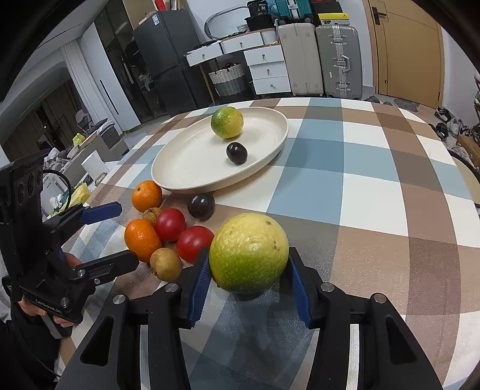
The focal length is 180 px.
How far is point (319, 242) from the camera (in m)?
0.133
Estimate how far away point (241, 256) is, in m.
0.092
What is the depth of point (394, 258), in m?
0.104
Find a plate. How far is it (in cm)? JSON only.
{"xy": [194, 163], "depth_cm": 25.0}
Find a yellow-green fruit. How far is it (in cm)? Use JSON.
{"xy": [249, 249], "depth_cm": 9.3}
